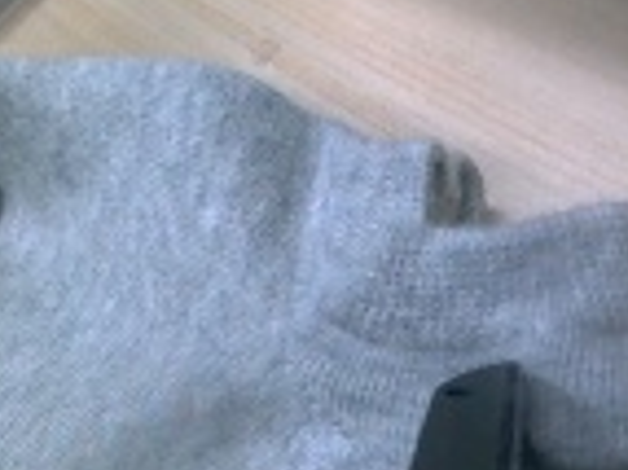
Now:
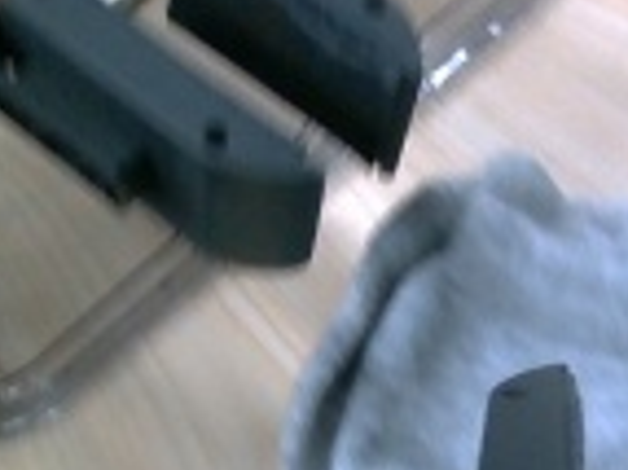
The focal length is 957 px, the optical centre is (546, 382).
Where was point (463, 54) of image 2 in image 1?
out of view
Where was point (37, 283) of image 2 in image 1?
out of view
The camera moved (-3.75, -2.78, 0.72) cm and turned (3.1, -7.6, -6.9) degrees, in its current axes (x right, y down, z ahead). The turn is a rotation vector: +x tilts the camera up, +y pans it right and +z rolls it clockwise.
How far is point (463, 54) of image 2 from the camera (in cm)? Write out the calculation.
In image 1: out of view, so can't triangulate
Estimated depth ≈ 21.9 cm
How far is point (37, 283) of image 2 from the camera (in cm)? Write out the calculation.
In image 1: out of view, so can't triangulate
Estimated depth ≈ 23.6 cm
